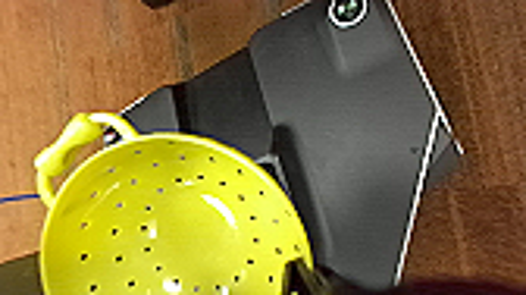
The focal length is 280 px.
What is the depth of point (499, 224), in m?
0.57
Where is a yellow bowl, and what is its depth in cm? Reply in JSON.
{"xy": [164, 230], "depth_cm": 15.8}
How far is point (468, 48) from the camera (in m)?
0.59
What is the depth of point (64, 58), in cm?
112.7
